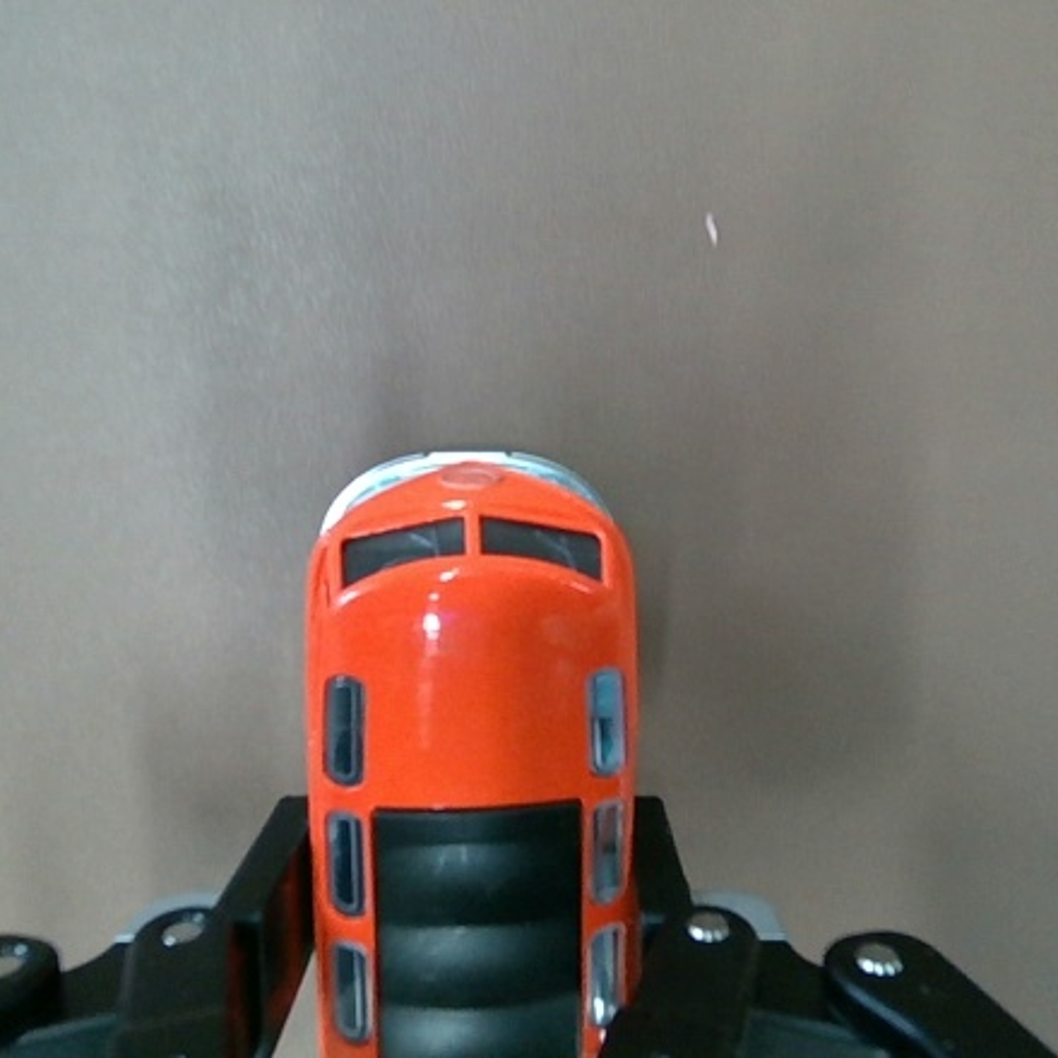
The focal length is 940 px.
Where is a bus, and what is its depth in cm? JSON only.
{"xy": [467, 583], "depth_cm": 12.1}
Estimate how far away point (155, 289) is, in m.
0.158
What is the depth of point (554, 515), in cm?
13.1
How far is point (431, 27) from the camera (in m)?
0.159
